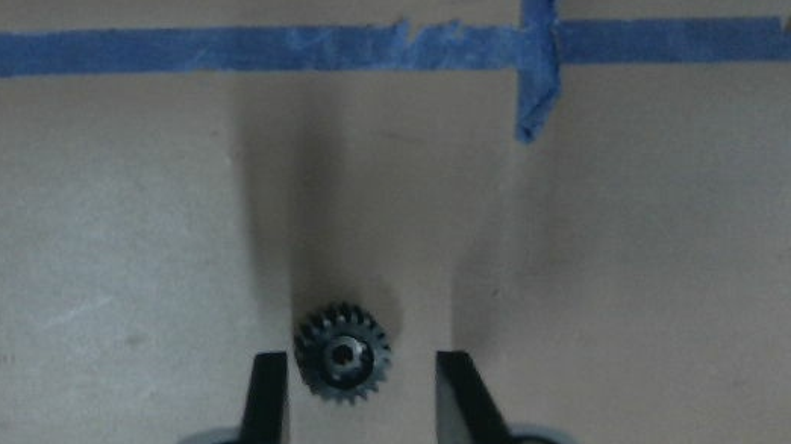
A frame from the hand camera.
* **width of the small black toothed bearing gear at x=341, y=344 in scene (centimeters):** 2.1
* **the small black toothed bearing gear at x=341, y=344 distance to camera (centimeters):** 16.8
